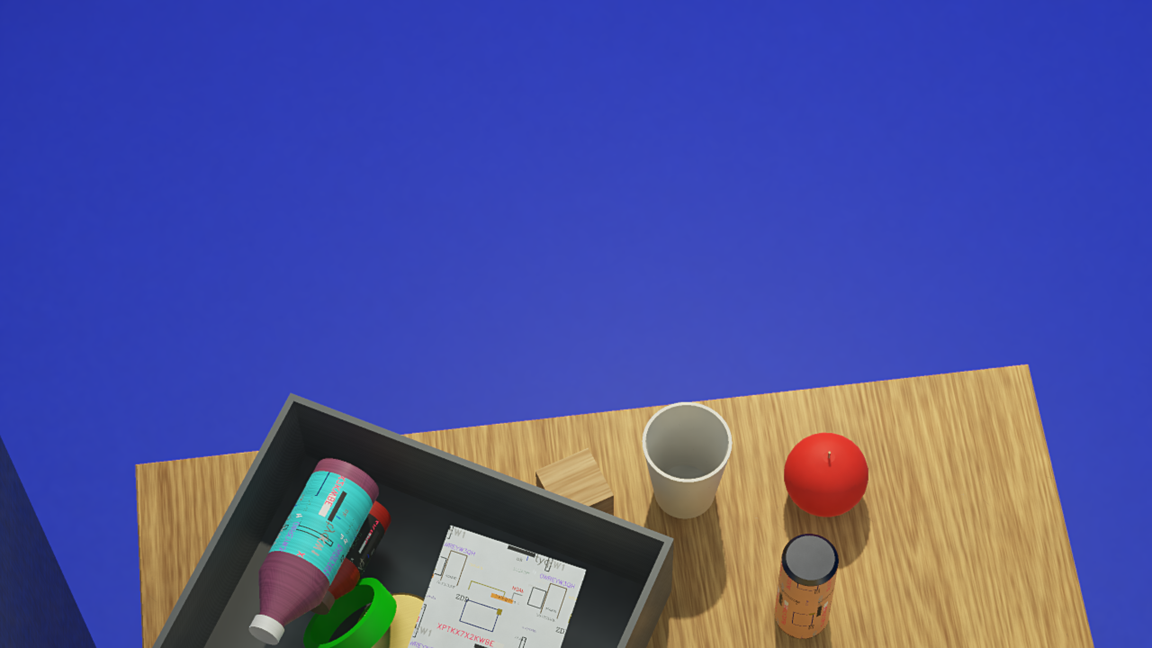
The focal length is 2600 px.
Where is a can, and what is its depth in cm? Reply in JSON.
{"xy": [805, 585], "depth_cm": 240.1}
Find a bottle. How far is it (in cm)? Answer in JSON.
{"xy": [311, 545], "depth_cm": 240.5}
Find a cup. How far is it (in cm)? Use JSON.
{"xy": [686, 457], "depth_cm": 259.3}
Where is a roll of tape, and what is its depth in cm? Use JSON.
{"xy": [345, 608], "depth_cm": 250.8}
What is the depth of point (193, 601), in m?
2.435
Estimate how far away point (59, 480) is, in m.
3.551
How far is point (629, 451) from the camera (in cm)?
261.7
